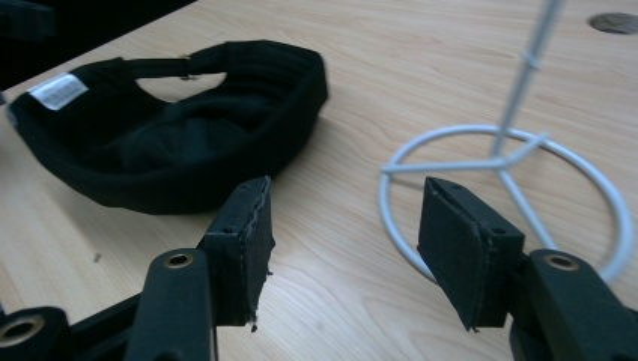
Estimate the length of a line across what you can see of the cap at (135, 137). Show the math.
Physical size ~ 18.6 cm
Opposite edges: (33, 152), (317, 113)
Size in the image = sqrt((317 - 33)**2 + (152 - 113)**2) = 287 px
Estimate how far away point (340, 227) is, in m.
0.203
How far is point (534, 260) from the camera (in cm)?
6.5
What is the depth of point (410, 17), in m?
0.392
